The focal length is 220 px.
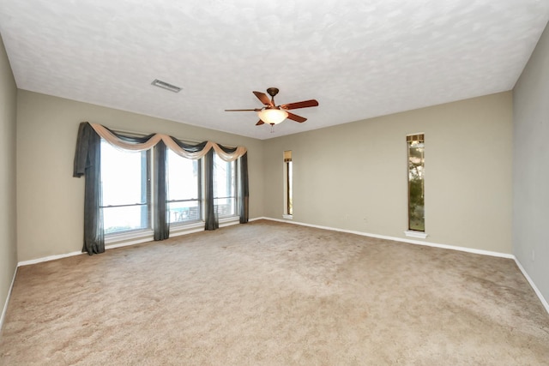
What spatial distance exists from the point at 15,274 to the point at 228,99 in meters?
3.84

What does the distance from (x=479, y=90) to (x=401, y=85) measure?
135 cm

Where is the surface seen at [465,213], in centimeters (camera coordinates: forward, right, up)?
(388, 334, -54)

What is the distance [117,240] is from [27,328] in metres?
2.49

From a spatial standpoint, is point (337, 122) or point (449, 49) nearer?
point (449, 49)

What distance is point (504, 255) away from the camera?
354 centimetres

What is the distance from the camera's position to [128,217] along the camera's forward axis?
448cm

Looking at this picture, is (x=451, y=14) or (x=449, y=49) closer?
(x=451, y=14)

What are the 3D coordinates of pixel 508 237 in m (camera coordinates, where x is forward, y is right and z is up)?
(3.54, 3.73, -0.86)

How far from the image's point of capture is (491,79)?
3.11 metres

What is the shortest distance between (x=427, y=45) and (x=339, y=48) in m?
0.92

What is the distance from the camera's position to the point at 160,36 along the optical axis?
2164 millimetres

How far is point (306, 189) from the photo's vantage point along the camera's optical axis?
6.18 metres

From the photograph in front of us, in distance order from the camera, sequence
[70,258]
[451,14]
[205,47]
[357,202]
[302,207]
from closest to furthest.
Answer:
1. [451,14]
2. [205,47]
3. [70,258]
4. [357,202]
5. [302,207]

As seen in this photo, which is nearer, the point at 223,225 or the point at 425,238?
the point at 425,238

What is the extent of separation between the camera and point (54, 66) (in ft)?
8.91

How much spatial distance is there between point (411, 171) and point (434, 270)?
2.12 meters

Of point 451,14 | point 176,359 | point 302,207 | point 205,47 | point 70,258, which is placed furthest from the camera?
point 302,207

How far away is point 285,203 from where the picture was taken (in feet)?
22.1

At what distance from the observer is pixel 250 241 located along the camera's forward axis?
15.2 ft

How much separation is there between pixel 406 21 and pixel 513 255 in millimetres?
3910

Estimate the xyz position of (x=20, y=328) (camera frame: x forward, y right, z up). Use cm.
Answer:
(190, -217, -125)

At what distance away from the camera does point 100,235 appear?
3.90 metres
